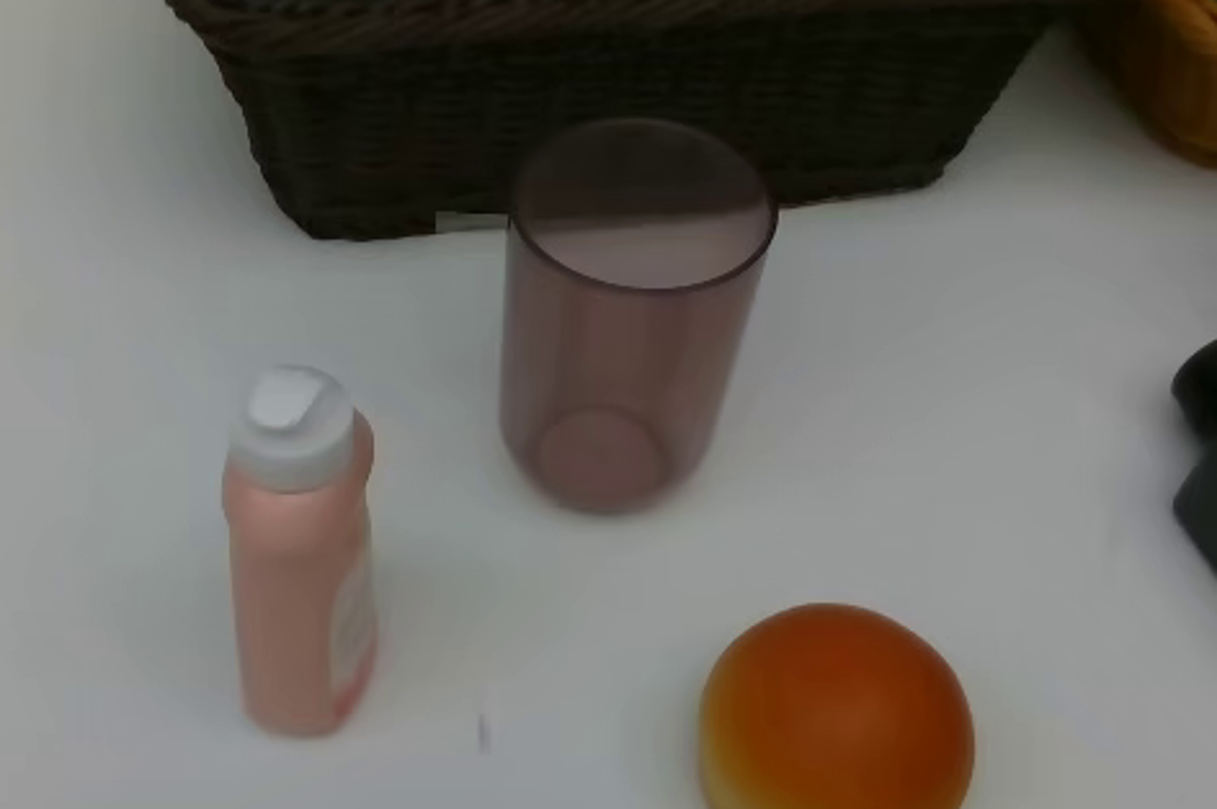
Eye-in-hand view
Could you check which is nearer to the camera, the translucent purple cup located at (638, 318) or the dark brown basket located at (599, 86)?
the translucent purple cup
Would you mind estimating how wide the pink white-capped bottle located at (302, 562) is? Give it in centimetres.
~3.5 cm
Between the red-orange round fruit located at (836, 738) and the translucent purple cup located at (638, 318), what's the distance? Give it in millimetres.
~112 mm
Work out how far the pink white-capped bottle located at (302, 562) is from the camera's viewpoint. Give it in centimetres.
~35.2 cm
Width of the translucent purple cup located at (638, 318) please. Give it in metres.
~0.063 m
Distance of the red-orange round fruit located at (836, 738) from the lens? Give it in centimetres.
~36.9 cm
